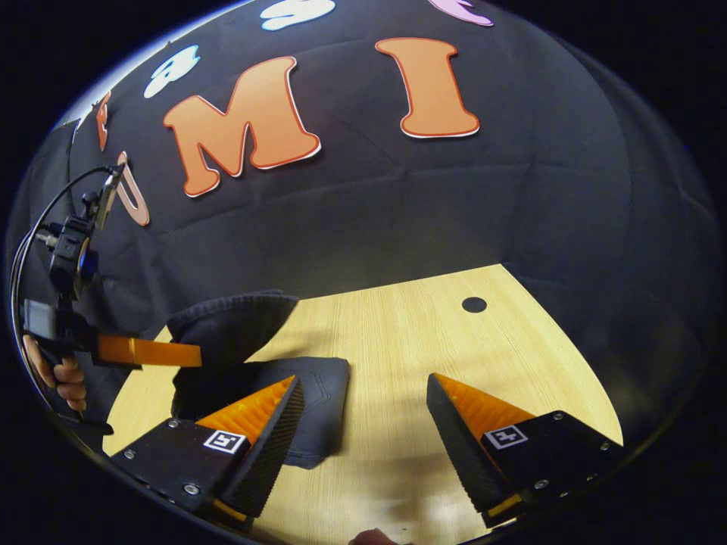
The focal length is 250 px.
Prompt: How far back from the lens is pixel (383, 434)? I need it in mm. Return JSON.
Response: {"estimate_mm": 272}

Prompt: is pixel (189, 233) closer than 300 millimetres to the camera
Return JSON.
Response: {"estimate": false}

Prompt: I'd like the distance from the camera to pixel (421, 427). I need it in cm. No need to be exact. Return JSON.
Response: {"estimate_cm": 27}

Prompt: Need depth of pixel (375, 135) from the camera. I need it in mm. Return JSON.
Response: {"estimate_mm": 390}

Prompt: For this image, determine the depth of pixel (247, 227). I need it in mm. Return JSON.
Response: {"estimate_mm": 516}

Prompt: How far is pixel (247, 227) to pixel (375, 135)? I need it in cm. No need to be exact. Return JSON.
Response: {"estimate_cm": 36}

